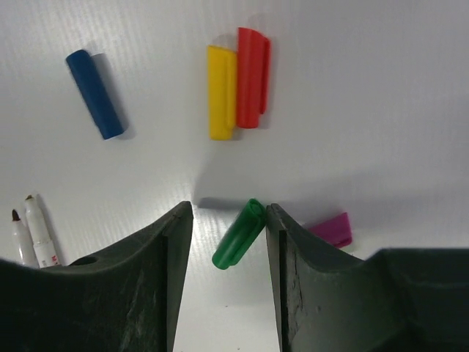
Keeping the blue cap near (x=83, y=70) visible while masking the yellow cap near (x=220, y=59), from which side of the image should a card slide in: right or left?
Right
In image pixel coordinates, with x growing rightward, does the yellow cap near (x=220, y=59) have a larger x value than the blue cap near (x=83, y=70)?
Yes
